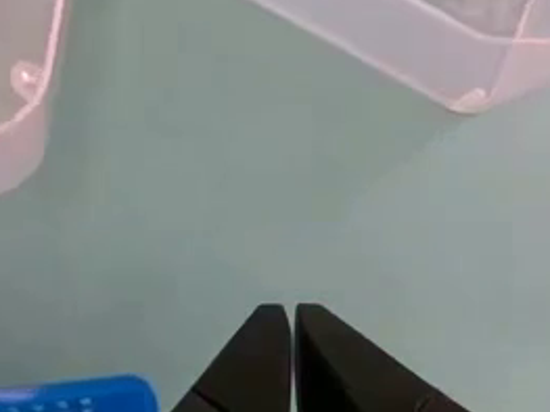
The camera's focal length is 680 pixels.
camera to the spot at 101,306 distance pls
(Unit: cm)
Roughly 24.7 cm from the viewpoint.

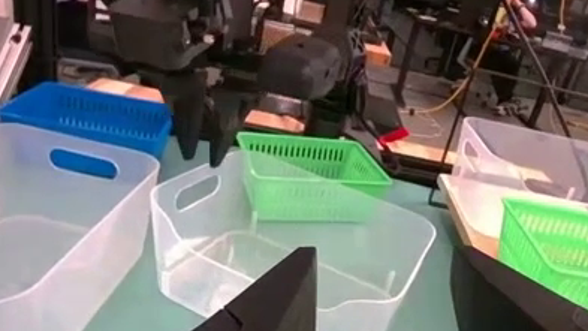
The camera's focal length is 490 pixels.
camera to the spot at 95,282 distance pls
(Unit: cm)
Roughly 33.8 cm from the viewpoint.

